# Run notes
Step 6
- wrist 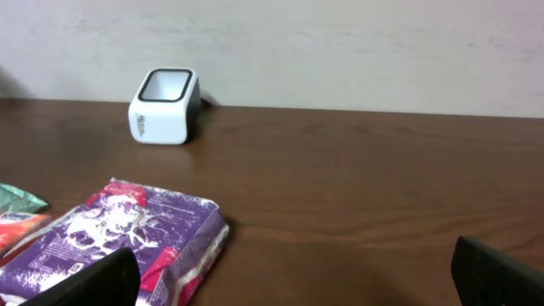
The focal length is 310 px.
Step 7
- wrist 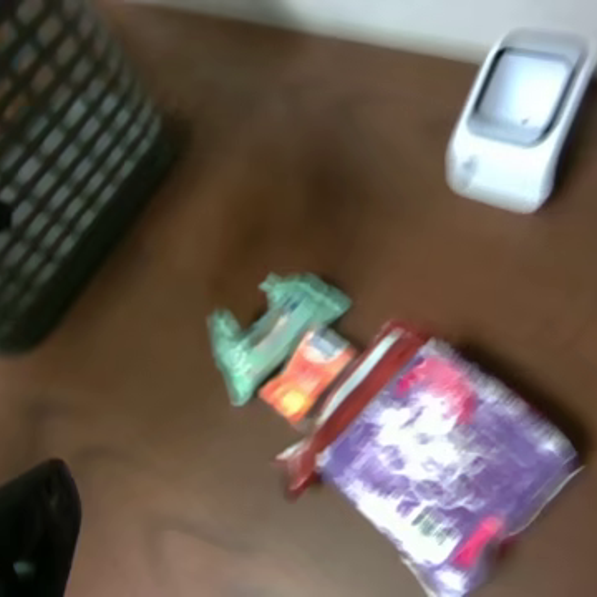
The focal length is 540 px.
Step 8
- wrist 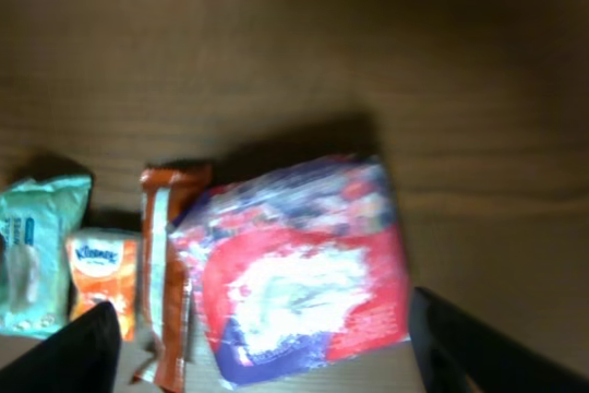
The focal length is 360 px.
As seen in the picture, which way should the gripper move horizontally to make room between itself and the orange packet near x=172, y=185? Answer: Right
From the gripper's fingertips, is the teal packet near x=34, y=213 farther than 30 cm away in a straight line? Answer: Nope
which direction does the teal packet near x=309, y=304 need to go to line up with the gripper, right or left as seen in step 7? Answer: Right
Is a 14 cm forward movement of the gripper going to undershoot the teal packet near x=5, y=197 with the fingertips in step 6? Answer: Yep
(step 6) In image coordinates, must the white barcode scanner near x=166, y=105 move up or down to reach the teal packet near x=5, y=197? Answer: Down
